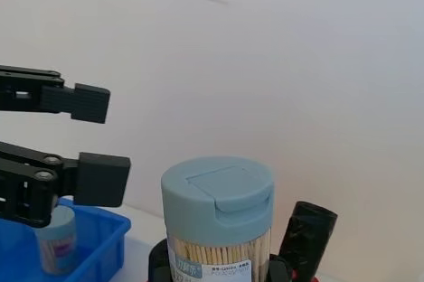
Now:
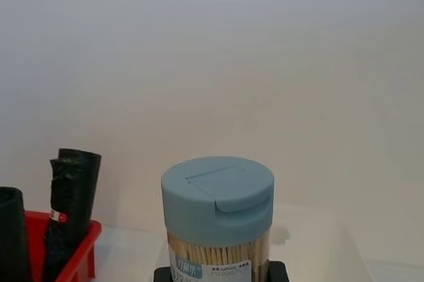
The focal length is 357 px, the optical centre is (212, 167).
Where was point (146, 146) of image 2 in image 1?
[367, 200]
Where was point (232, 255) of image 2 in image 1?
moved
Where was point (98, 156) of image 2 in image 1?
[336, 217]
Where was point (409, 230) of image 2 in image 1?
out of view
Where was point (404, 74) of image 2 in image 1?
out of view
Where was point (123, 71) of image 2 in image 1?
[362, 122]
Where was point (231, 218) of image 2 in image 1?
moved
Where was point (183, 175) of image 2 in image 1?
moved
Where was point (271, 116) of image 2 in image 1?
out of view
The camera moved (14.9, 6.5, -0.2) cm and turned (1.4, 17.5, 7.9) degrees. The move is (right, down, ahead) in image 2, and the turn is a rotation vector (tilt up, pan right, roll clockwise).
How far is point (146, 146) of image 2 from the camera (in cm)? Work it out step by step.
Match in image 1: (367, 200)
Lens distortion: small
Without the rotation = (367, 200) rotated by (-1.4, -17.5, -7.9) degrees = (253, 193)
Shift in x = 253 − 146 = 107 px
Pixels from centre = 253 − 212 = 41 px
Depth = (focal length × move right − pixels from centre × move ahead) / shift = (357 × 14.9 − 41 × (-0.2)) / 107 = (5319.3 − (-8.2)) / 107 = 5327.5 / 107 = 49.8 cm
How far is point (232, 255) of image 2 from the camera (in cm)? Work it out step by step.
Match in image 1: it moved, so can't triangulate
Depth ≈ 13.6 cm
